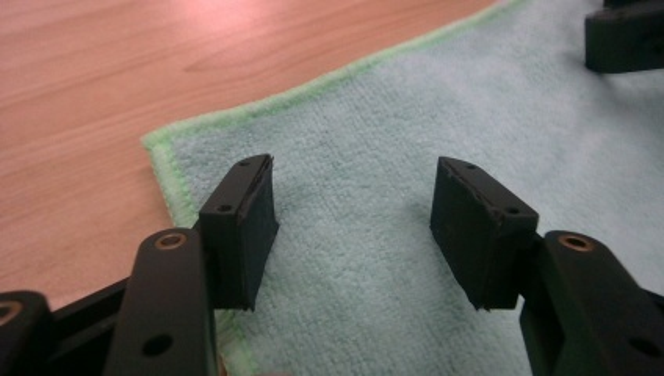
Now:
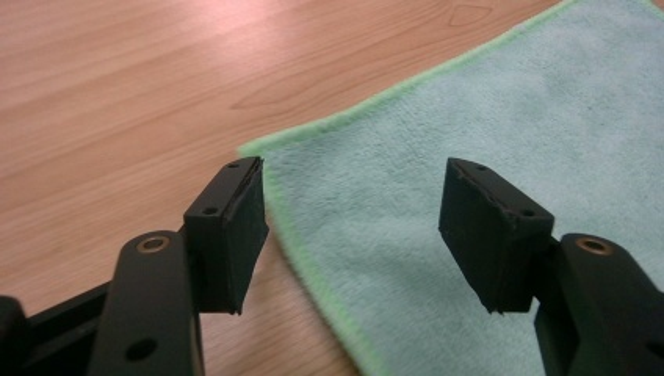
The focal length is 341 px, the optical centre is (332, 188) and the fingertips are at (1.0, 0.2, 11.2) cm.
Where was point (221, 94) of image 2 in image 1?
[174, 55]
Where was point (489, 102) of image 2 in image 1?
[465, 87]
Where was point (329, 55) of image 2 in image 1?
[303, 16]
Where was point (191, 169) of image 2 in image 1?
[133, 139]
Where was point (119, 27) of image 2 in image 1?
out of view
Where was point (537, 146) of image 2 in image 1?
[517, 139]
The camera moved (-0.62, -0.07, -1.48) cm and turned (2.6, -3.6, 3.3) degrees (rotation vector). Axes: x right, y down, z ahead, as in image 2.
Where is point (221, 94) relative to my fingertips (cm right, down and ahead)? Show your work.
Match in image 1: (174, 55)
Lens distortion: small
With the camera's turn undone = (174, 55) rotated by (-2.6, 3.6, -3.3) degrees = (195, 84)
Parallax in x = 195 − 221 = -26 px
Pixels from centre = 195 − 332 = -137 px
Depth = (focal length × move right − pixels from centre × move ahead) ÷ parallax = (341 × (-0.62) − (-137) × (-1.48)) ÷ (-26) = (-211.42 − 202.76) ÷ (-26) = -414.18 ÷ (-26) = 15.9 cm
Right of the camera = (x − centre x) × depth ÷ focal length = (221 − 332) × 15.9 ÷ 341 = -5.2 cm
Down from the camera = (y − centre y) × depth ÷ focal length = (94 − 188) × 15.9 ÷ 341 = -4.4 cm
From the fingertips = (right, down, depth) − fingertips = (-5.2, -4.4, 15.9) − (1.0, 0.2, 11.2) = (-6.2, -4.6, 4.7) cm
Would closing now pinch that exact spot? no
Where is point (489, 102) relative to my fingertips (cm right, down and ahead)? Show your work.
Match in image 1: (465, 87)
Lens distortion: small
With the camera's turn undone = (465, 87) rotated by (-2.6, 3.6, -3.3) degrees = (483, 93)
Parallax in y = 93 − 102 = -9 px, too small to triangulate
Depth by eye ≈ 16.1 cm
Right of the camera = (x − centre x) × depth ÷ focal length = (489 − 332) × 16.1 ÷ 341 = 7.4 cm
Down from the camera = (y − centre y) × depth ÷ focal length = (102 − 188) × 16.1 ÷ 341 = -4.1 cm
From the fingertips = (right, down, depth) − fingertips = (7.4, -4.1, 16.1) − (1.0, 0.2, 11.2) = (6.4, -4.3, 4.9) cm
Would closing now pinch that exact spot? no
